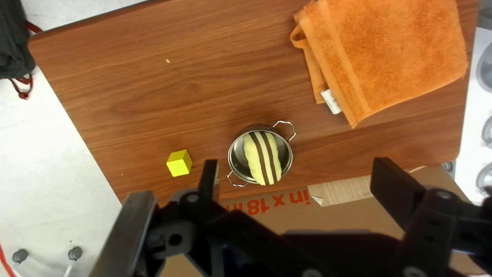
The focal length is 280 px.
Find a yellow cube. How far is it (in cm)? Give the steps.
Pixel: (179, 163)
Edges: (166, 166), (191, 160)
Span in pixels = sqrt((191 - 166)**2 + (166 - 160)**2) = 26 px
Real span ~ 4.1 cm
Distance = focal length * real span / span in pixels = 280 * 4.1 / 26 = 44.2 cm
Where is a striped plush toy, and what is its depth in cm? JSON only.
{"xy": [263, 159], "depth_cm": 40.7}
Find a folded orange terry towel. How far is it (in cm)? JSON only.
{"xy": [388, 49], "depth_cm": 35.8}
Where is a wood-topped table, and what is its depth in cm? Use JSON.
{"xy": [184, 96], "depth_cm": 42.5}
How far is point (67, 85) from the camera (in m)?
0.41
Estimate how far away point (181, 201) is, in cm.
11.2
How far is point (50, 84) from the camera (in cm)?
41.5
